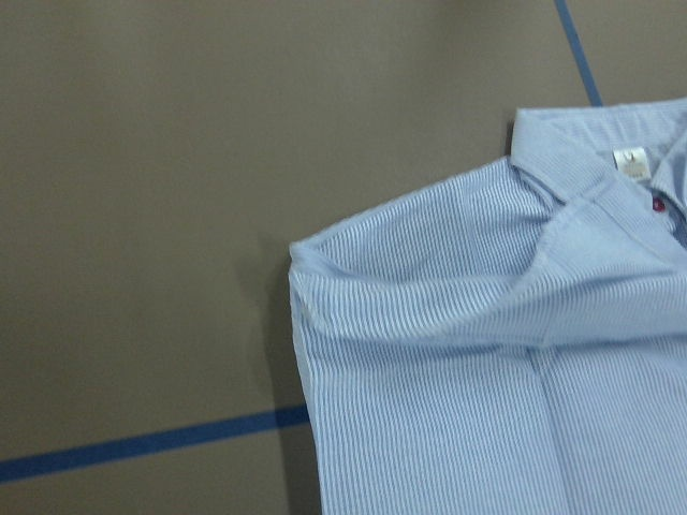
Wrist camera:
Check whether the distance from the camera to the surface at x=593, y=469 exceeds 20 centimeters. Answer in JSON.
Answer:
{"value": true}
What's the distance from my viewpoint to the surface at x=243, y=313 (cm)? Answer in JSON.
Answer:
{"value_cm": 26.8}
How far does the surface at x=623, y=459 lie from the point of view of this shot (cm)? Answer in JSON.
Answer:
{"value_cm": 26.9}
Need the closer of the surface at x=668, y=418 and the surface at x=582, y=171 to the camera. Answer in JSON.
Answer:
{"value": "surface at x=668, y=418"}
